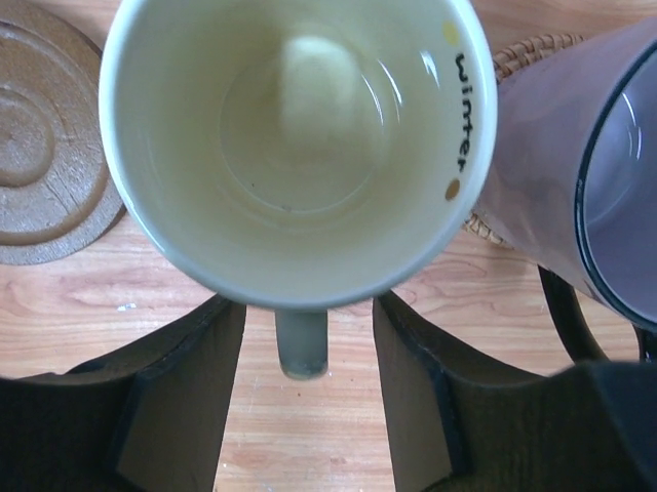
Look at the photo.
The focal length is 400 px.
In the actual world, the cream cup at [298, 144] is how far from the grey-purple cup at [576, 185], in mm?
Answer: 90 mm
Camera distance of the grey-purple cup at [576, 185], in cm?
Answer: 9.7 cm
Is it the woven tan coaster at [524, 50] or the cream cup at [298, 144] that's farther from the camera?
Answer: the woven tan coaster
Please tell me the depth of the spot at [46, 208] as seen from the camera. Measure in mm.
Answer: 173 mm
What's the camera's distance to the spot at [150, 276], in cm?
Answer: 19.2 cm
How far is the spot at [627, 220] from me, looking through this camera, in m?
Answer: 0.169 m
